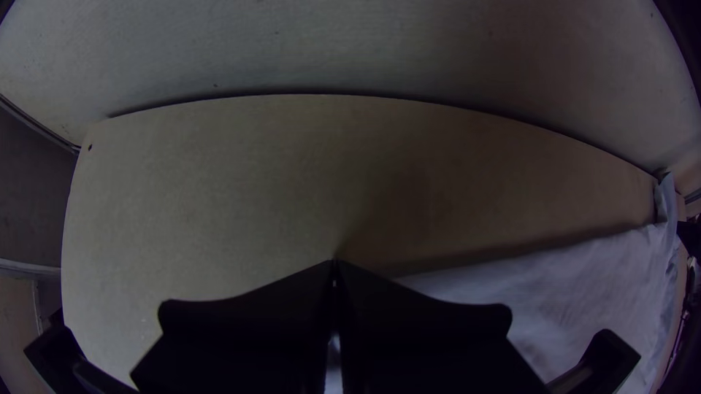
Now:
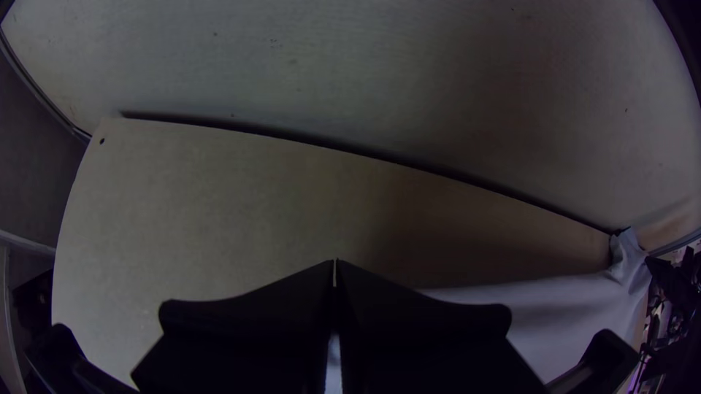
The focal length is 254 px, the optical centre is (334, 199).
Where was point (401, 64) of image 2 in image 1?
out of view
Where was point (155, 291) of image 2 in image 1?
[150, 294]
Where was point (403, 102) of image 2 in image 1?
[403, 19]
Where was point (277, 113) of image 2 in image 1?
[259, 68]
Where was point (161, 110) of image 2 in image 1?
[142, 100]
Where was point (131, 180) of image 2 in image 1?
[118, 178]
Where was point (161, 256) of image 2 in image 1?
[151, 254]
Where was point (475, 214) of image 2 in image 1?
[515, 154]
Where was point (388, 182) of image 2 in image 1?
[406, 123]
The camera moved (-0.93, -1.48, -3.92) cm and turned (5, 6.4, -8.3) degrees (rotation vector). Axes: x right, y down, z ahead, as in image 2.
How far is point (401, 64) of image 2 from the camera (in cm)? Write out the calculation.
Same point in image 1: out of view, so can't triangulate
Estimated depth: about 12.5 cm
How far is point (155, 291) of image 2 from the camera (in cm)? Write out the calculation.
Same point in image 1: (150, 294)
Lens distortion: too large to triangulate
Estimated depth: about 14.4 cm
